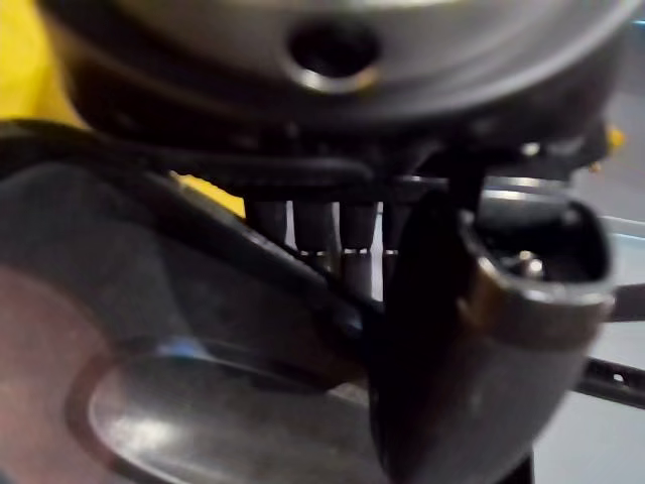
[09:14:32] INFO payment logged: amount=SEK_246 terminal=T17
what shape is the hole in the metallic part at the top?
it's a round hole.
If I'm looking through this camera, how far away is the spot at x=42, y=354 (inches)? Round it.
3
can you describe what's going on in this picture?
it's a blurry close-up of several dark, shiny parts crowded together. a rounded metallic piece runs across the top, and a dark part with an open end sits on the right. bits of yellow and pale grey show behind them.
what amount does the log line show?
SEK_246
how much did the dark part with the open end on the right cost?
i can't tell its price from a photo.
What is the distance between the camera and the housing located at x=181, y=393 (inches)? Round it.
4
